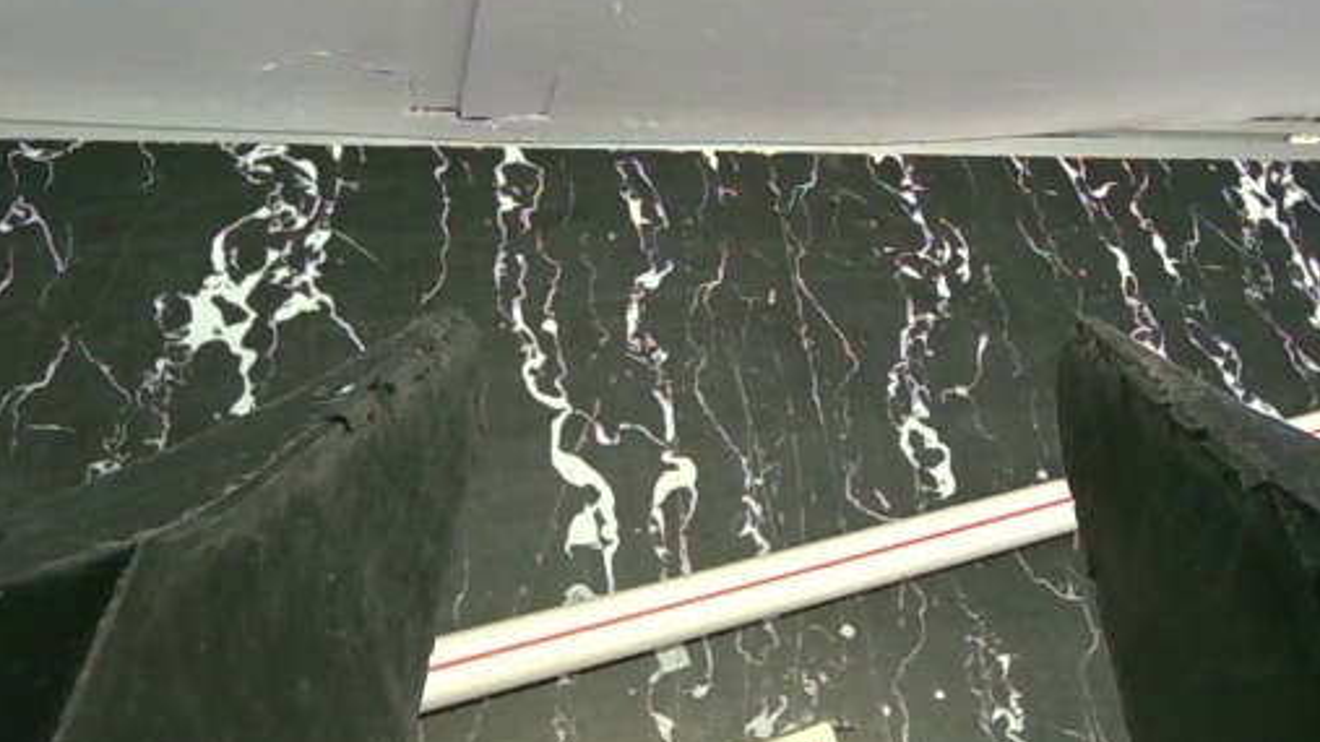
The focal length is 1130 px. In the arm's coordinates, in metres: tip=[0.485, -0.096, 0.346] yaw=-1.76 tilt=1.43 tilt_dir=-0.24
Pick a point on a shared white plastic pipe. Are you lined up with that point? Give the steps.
Shared white plastic pipe: pixel (548, 644)
Where the gripper would land if lowered vertically: (486, 693)
Offset right in the picture ≈ 0.020 m
Offset up in the picture ≈ 0.017 m
Picture right, in the arm's axes = (cos(yaw), sin(yaw)) = (cos(-1.76), sin(-1.76)) = (-0.188, -0.982)
Picture up, in the arm's axes = (-sin(yaw), cos(yaw)) = (0.982, -0.188)
Move = offset right × picture right + offset up × picture up = 0.020 × (-0.188, -0.982) + 0.017 × (0.982, -0.188) = (0.013, -0.023) m
Goal = tip + move = (0.485, -0.096) + (0.013, -0.023) = (0.498, -0.119) m
Distance to move = √(0.013² + (-0.023)²) = 0.026 m
Lined up (within 0.02 m)? 0.026 ≥ 0.02, so no
